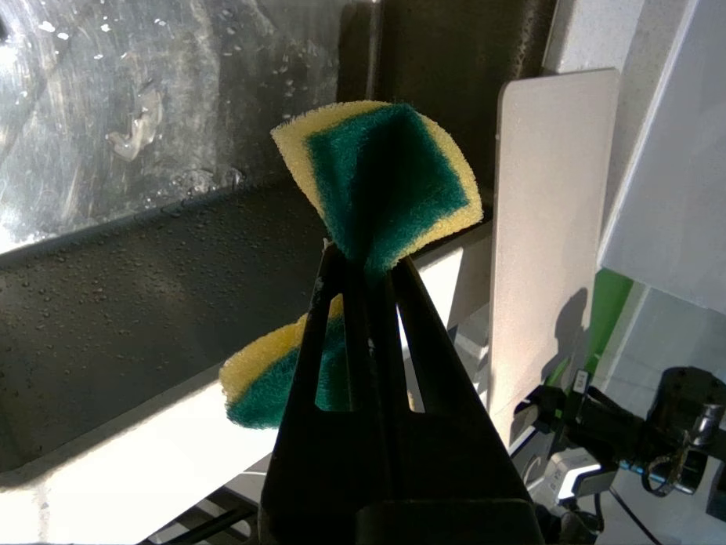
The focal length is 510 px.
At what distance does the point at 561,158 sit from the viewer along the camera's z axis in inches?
19.91

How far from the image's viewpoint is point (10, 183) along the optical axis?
36.5 cm

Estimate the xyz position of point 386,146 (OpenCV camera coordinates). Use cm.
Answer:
(0.5, -3.0, 12.1)

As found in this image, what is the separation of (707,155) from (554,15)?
0.266 meters

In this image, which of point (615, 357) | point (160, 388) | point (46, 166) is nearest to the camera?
point (160, 388)

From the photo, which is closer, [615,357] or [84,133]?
[84,133]

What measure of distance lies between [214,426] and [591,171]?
0.464 m

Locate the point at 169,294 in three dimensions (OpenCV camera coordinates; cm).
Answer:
(-14.8, 1.7, 38.0)

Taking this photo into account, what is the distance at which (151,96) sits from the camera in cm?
42.3

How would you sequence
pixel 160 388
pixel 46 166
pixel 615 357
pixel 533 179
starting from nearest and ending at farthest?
pixel 160 388
pixel 46 166
pixel 533 179
pixel 615 357

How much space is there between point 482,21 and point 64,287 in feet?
1.483

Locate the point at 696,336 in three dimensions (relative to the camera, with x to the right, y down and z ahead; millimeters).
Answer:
(653, 127, 1056)

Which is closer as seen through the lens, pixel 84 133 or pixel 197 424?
pixel 197 424

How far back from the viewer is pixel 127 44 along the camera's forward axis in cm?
39.4

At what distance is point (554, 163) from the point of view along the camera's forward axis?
50.0cm

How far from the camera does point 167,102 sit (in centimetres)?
43.5

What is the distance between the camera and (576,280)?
60.6cm

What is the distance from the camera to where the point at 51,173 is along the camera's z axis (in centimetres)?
38.4

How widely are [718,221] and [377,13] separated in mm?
453

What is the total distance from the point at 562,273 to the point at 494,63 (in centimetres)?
23.3

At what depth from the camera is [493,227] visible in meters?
0.489

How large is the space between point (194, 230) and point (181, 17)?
0.180 m
